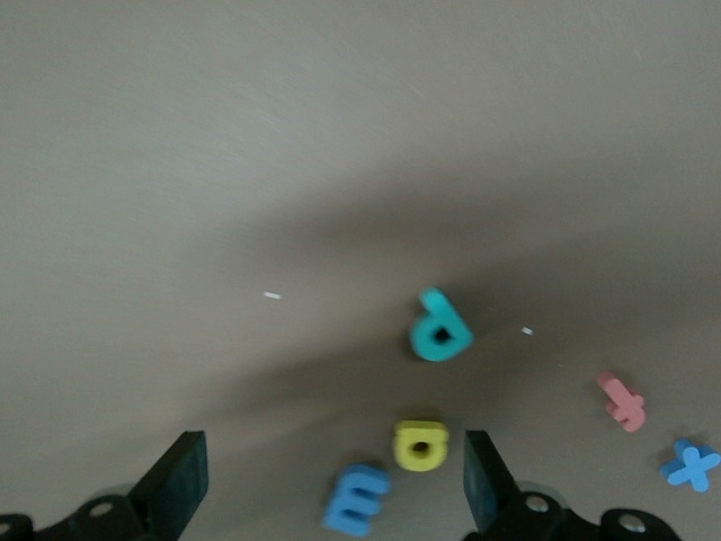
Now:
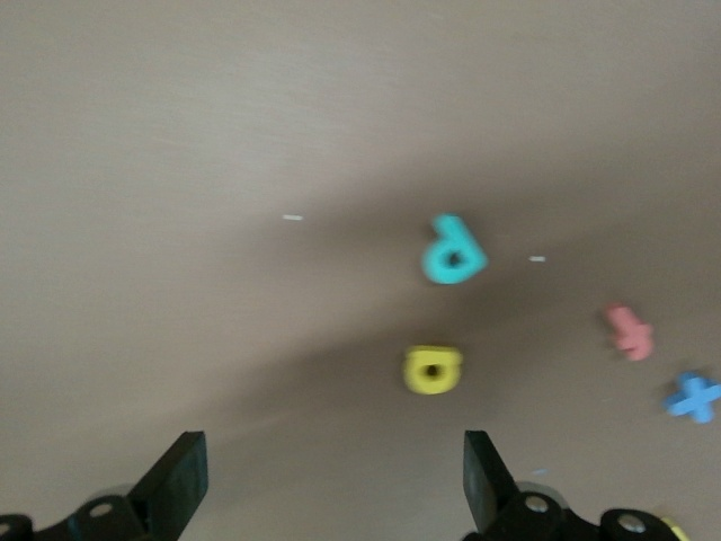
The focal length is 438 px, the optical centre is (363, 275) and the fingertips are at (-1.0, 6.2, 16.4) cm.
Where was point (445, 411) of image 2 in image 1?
[435, 485]
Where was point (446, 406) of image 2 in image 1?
[436, 480]
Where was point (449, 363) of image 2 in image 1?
[437, 440]
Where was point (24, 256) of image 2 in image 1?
out of view
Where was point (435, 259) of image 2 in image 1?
[422, 335]
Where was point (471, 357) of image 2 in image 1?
[458, 432]
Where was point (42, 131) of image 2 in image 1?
out of view
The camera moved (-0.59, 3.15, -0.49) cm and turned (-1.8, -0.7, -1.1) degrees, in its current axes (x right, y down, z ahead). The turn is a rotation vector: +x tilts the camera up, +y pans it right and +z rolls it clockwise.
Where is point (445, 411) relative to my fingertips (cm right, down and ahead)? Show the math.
In image 1: (435, 485)
Lens distortion: small
Corrected for the turn = (435, 485) rotated by (1.8, 0.7, 1.1) degrees = (436, 470)
Shift in y = 470 - 411 = 59 px
Pixels from centre = 470 - 275 = 195 px
Depth = (focal length * move down - pixels from centre * move ahead) / shift = (438 * 3.15 - 195 * (-0.49)) / 59 = (1379.7 - (-95.55)) / 59 = 1475.25 / 59 = 25.0 cm
Right of the camera = (x - centre x) * depth / focal length = (445 - 363) * 25.0 / 438 = 4.7 cm
Down from the camera = (y - centre y) * depth / focal length = (411 - 275) * 25.0 / 438 = 7.8 cm
Offset = (right, down, depth) - fingertips = (4.7, 7.8, 25.0) - (-1.0, 6.2, 16.4) = (5.7, 1.6, 8.6) cm
Between the fingers? no
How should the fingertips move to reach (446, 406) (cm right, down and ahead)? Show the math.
In image 1: (436, 480)
Lens distortion: small
Corrected for the turn = (436, 480) rotated by (1.8, 0.7, 1.1) degrees = (437, 465)
Shift in y = 465 - 406 = 59 px
Pixels from centre = 465 - 275 = 190 px
Depth = (focal length * move down - pixels from centre * move ahead) / shift = (438 * 3.15 - 190 * (-0.49)) / 59 = (1379.7 - (-93.1)) / 59 = 1472.8 / 59 = 25.0 cm
Right of the camera = (x - centre x) * depth / focal length = (446 - 363) * 25.0 / 438 = 4.7 cm
Down from the camera = (y - centre y) * depth / focal length = (406 - 275) * 25.0 / 438 = 7.5 cm
Offset = (right, down, depth) - fingertips = (4.7, 7.5, 25.0) - (-1.0, 6.2, 16.4) = (5.7, 1.3, 8.6) cm
Between the fingers? no
